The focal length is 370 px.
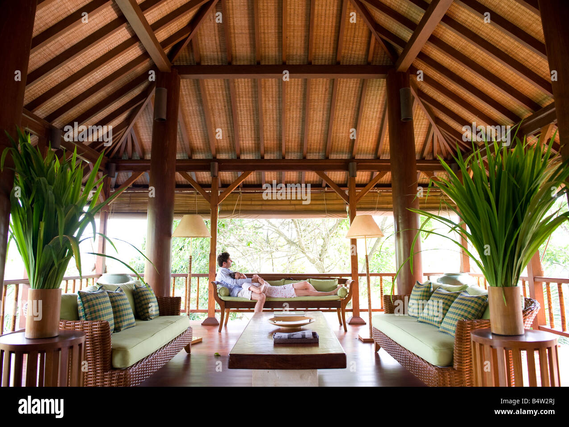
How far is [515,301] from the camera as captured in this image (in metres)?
1.68

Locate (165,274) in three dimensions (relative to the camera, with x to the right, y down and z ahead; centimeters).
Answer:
(-147, 75, 457)

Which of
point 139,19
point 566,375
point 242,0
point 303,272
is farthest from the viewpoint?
point 303,272

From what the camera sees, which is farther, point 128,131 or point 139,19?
point 128,131

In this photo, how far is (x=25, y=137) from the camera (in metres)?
1.88

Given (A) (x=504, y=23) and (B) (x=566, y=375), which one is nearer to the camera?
(B) (x=566, y=375)

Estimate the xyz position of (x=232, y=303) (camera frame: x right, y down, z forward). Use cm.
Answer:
(-74, 129, 528)

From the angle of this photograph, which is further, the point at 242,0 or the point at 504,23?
the point at 242,0

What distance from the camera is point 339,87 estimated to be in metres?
6.30

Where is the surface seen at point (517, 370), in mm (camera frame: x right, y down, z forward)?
(989, 668, 1561)

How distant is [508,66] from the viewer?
4.41m

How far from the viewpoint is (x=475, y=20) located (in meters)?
4.32

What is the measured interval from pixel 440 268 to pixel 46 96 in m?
13.3

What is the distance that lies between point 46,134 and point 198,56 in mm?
2338

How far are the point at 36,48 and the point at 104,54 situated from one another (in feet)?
2.88

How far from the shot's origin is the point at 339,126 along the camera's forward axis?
270 inches

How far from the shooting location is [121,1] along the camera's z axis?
3.70m

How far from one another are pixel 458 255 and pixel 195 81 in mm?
7010

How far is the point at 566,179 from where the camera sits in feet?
6.69

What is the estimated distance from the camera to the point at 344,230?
1236 cm

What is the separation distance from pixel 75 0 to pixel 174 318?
11.3ft

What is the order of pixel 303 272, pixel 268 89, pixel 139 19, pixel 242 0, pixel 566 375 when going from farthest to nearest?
pixel 303 272 → pixel 268 89 → pixel 242 0 → pixel 139 19 → pixel 566 375

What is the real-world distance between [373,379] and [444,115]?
16.3 feet
